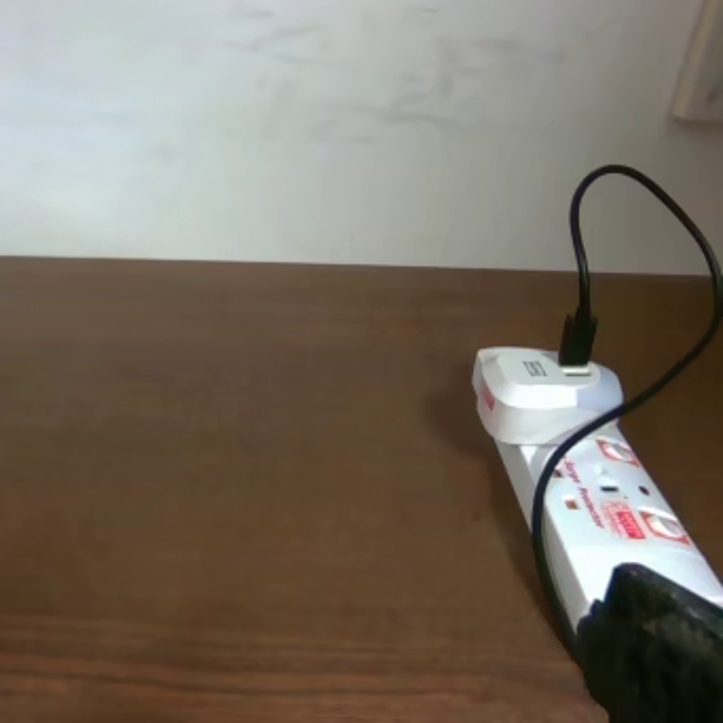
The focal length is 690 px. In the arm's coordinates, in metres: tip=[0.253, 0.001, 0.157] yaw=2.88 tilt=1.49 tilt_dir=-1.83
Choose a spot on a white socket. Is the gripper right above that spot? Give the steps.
White socket: at (601, 499)
Where the gripper would land: below the picture
Error right in the picture ≈ 0.154 m
Error up in the picture ≈ 0.182 m
Picture right, in the arm's axes = (cos(yaw), sin(yaw)) = (cos(2.88), sin(2.88)) = (-0.966, 0.259)
Picture up, in the arm's axes = (-sin(yaw), cos(yaw)) = (-0.259, -0.966)
Move = error right · picture right + error up · picture up = 0.154 · (-0.966, 0.259) + 0.182 · (-0.259, -0.966) = (-0.196, -0.136) m
New position = tip + move = (0.253, 0.001) + (-0.196, -0.136) = (0.057, -0.135) m
Distance to move = √((-0.196)² + (-0.136)²) = 0.239 m
Lined up (within 0.02 m)? 0.239 ≥ 0.02, so no
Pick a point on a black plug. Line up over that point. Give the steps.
Black plug: at (578, 347)
Where the gripper would land: below the picture
Error right in the picture ≈ 0.158 m
Error up in the picture ≈ 0.249 m
Picture right, in the arm's axes = (cos(yaw), sin(yaw)) = (cos(2.88), sin(2.88)) = (-0.966, 0.259)
Picture up, in the arm's axes = (-sin(yaw), cos(yaw)) = (-0.259, -0.966)
Move = error right · picture right + error up · picture up = 0.158 · (-0.966, 0.259) + 0.249 · (-0.259, -0.966) = (-0.217, -0.200) m
New position = tip + move = (0.253, 0.001) + (-0.217, -0.200) = (0.036, -0.199) m
Distance to move = √((-0.217)² + (-0.200)²) = 0.295 m
Lined up before moving (within 0.02 m)? 0.295 ≥ 0.02, so no
